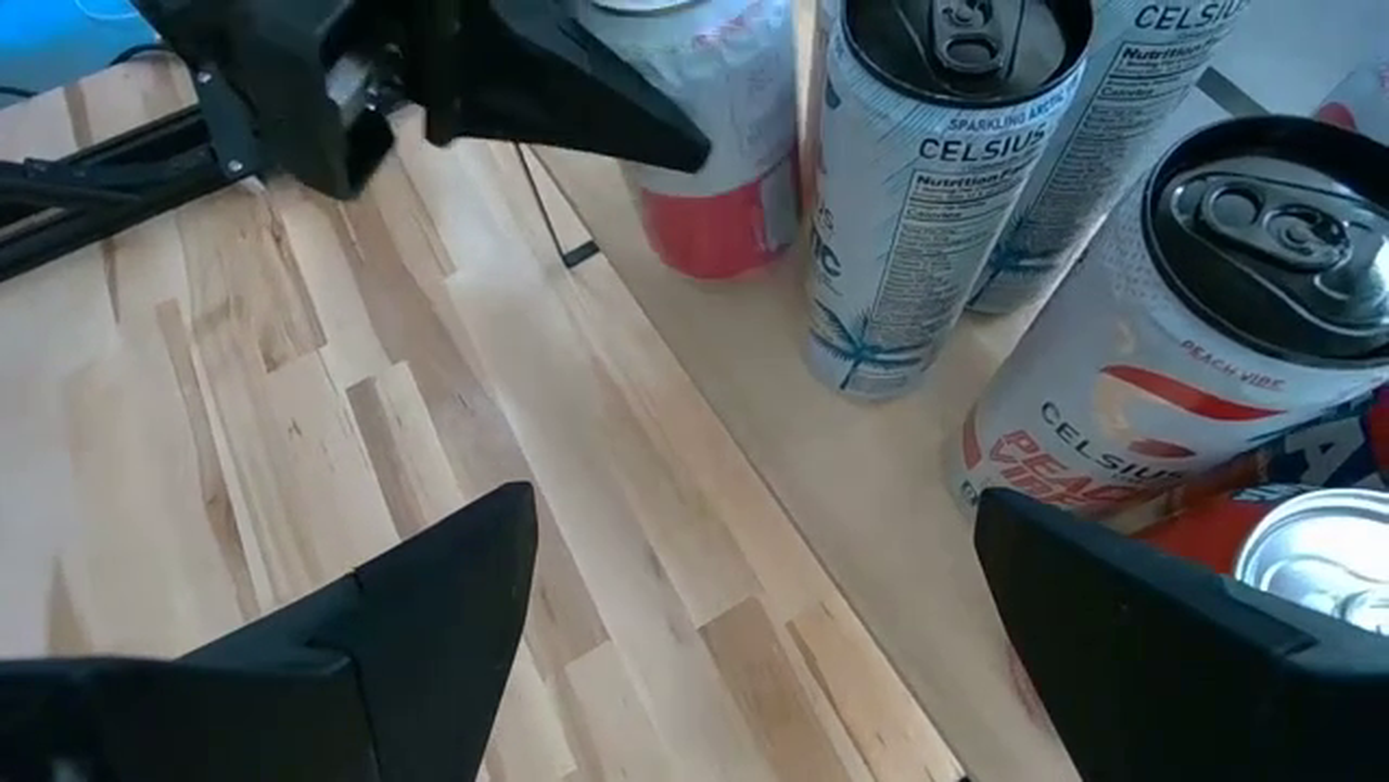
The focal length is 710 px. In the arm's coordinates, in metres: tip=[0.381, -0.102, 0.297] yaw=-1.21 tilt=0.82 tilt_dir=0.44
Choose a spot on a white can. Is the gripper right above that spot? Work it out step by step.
White can: at (1207, 333)
Where the gripper would land: (776, 673)
Gap right in the image ~ 0.078 m
Gap up in the image ~ 0.032 m
Image right, in the arm's axes = (cos(yaw), sin(yaw)) = (cos(-1.21), sin(-1.21)) = (0.353, -0.936)
Image up, in the arm's axes = (-sin(yaw), cos(yaw)) = (0.936, 0.353)
Move = gap right * image right + gap up * image up = 0.078 * (0.353, -0.936) + 0.032 * (0.936, 0.353) = (0.057, -0.062) m
New position = tip + move = (0.381, -0.102) + (0.057, -0.062) = (0.438, -0.164) m
Distance to move = sqrt(0.057**2 + (-0.062)**2) = 0.084 m
Lined up (within 0.02 m)? 0.084 >= 0.02, so no
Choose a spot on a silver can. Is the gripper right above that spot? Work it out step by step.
Silver can: at (951, 72)
Where the gripper would land: (776, 673)
Gap right in the image ~ 0.041 m
Gap up in the image ~ 0.095 m
Image right, in the arm's axes = (cos(yaw), sin(yaw)) = (cos(-1.21), sin(-1.21)) = (0.353, -0.936)
Image up, in the arm's axes = (-sin(yaw), cos(yaw)) = (0.936, 0.353)
Move = gap right * image right + gap up * image up = 0.041 * (0.353, -0.936) + 0.095 * (0.936, 0.353) = (0.103, -0.005) m
New position = tip + move = (0.381, -0.102) + (0.103, -0.005) = (0.484, -0.107) m
Distance to move = sqrt(0.103**2 + (-0.005)**2) = 0.103 m
Lined up (within 0.02 m)? 0.103 >= 0.02, so no
